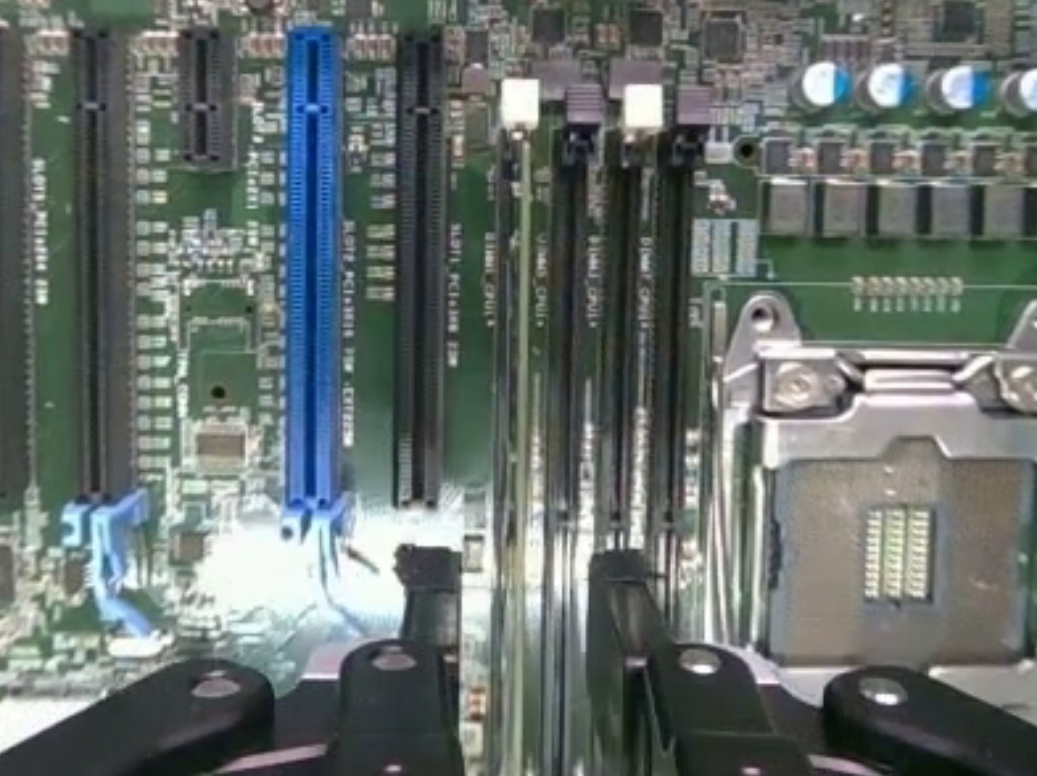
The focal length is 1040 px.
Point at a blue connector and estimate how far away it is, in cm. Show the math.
Pixel: (312, 51)
Edge pixels: (311, 526), (315, 27)
Apparent size = √((315 − 311)² + (526 − 27)²) = 499 px
Real size ≈ 9.4 cm
Distance from the camera = focal length × real size / apparent size = 1040 × 9.4 / 499 = 19.6 cm
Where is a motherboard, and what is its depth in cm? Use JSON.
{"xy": [705, 275], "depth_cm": 20.5}
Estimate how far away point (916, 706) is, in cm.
9.7
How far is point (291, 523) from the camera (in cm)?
19.6
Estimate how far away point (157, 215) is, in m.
0.205
